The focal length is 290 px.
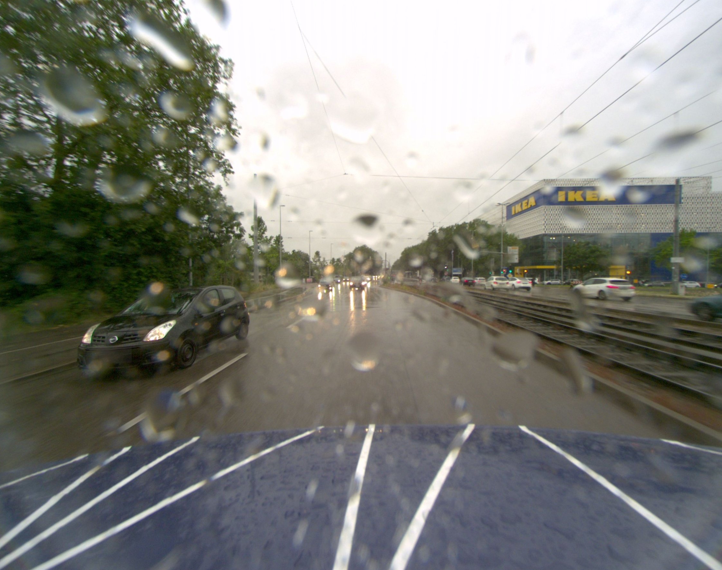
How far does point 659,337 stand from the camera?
894 centimetres

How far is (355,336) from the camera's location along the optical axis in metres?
7.97

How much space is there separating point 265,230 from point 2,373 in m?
30.4

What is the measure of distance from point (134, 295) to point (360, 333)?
10591 millimetres

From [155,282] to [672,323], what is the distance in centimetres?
2080

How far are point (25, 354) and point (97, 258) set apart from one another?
15.3 feet

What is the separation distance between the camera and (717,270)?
7042 centimetres

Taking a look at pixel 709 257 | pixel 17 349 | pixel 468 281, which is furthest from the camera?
pixel 709 257

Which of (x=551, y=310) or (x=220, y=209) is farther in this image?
(x=220, y=209)

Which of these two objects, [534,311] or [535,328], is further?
[534,311]

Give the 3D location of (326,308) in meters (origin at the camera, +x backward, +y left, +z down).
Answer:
(-15.26, 1.76, 1.21)

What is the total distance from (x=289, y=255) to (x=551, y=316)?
40096 millimetres

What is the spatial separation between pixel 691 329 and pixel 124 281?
824 inches

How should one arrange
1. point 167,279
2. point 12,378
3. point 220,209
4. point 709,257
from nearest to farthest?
point 12,378 < point 167,279 < point 220,209 < point 709,257

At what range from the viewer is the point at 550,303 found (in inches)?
688

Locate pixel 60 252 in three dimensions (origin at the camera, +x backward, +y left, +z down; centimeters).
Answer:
(-1009, 989, -108)

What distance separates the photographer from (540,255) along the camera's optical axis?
4140 centimetres

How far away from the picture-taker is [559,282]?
63.8 metres

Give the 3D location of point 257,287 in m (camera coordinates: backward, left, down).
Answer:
(-28.74, 9.85, 0.22)

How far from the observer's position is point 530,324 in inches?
445

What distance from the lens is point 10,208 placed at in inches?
435

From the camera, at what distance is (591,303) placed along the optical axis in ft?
68.4

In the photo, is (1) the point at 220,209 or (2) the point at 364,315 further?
(1) the point at 220,209
